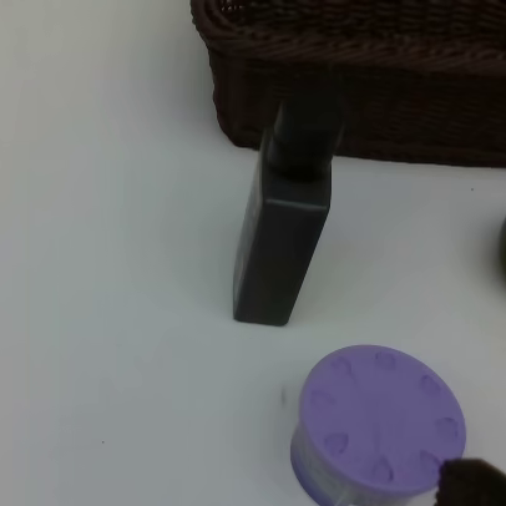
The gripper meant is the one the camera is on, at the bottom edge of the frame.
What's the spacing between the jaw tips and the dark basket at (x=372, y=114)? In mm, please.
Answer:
approx. 408 millimetres
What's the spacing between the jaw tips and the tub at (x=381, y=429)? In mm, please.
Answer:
approx. 242 millimetres
